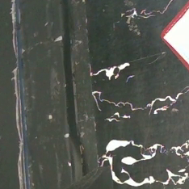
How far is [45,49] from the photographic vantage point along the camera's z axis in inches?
15.09

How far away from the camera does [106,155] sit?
31.1 centimetres

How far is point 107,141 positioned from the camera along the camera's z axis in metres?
0.311

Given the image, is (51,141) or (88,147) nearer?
(88,147)

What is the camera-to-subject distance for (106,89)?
1.042 feet

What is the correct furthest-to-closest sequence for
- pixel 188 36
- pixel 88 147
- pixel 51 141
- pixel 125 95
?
pixel 51 141 > pixel 88 147 > pixel 125 95 > pixel 188 36

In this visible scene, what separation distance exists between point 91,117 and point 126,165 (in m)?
0.059

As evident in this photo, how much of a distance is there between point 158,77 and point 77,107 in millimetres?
97

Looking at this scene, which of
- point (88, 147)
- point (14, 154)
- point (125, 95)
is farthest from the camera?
point (14, 154)

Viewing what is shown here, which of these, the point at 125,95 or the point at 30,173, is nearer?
the point at 125,95

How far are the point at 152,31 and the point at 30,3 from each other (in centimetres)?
16.6

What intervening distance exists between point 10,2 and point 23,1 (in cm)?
1.9

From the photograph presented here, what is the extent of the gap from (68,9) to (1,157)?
0.577 feet

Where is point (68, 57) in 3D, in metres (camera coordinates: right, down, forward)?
(-0.023, -0.035, 0.361)

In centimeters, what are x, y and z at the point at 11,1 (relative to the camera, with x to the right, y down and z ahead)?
(-8.5, -9.9, 42.3)

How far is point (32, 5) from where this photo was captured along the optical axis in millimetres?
403

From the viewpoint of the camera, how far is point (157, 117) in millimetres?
277

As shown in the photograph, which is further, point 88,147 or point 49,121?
point 49,121

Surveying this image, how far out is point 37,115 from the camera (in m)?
0.382

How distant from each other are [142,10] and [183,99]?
0.280 ft

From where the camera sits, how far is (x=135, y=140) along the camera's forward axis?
29.0cm

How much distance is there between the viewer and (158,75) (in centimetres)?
28.0

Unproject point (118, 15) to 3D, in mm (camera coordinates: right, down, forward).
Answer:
(22, -69, 317)
